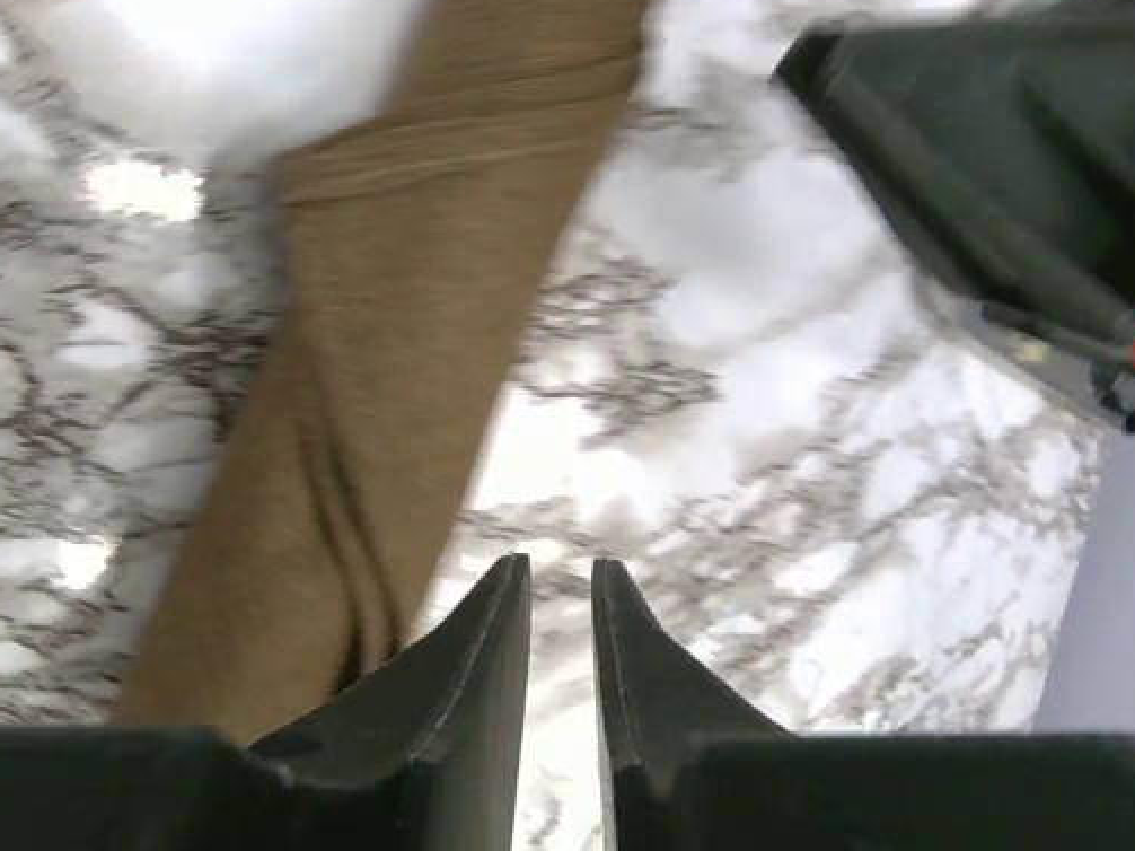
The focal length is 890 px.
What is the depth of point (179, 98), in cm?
19.0
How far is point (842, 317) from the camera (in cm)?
39.7
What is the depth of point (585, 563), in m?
0.319
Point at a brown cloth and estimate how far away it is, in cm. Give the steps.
Position in the image: (427, 215)
Edges: (290, 272), (511, 362)
Size in pixels = √((511 − 290)² + (362 − 272)²) = 239 px
True size ≈ 5.7 cm
Depth = focal length × true size / size in pixels = 890 × 5.7 / 239 = 21.2 cm
